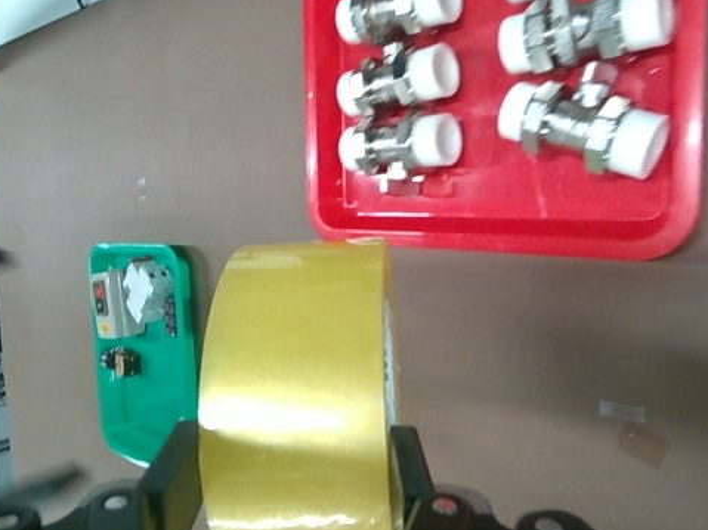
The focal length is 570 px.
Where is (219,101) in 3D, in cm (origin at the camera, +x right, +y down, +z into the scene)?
(-16.4, -19.9, 68.4)

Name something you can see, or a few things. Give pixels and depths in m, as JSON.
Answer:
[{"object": "tape", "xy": [297, 393], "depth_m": 0.145}]

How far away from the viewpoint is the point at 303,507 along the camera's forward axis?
0.464ft

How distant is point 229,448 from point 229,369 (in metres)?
0.020

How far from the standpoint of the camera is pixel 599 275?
0.416 metres

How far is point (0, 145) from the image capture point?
1201mm

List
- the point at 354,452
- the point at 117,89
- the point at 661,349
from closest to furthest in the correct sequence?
the point at 354,452 → the point at 661,349 → the point at 117,89

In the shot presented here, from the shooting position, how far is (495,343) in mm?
476

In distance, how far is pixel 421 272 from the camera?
0.517 m

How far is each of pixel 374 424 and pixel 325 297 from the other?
37mm

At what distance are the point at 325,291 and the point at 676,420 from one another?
34.0cm

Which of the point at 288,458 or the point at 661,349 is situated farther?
the point at 661,349

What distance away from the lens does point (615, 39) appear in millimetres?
351

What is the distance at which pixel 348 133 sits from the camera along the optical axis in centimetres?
50.1

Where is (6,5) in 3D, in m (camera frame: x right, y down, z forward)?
(-0.697, -0.522, 1.102)

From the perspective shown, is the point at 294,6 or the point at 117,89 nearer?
the point at 294,6

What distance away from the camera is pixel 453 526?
0.363ft

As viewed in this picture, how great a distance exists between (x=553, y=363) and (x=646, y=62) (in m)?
0.224
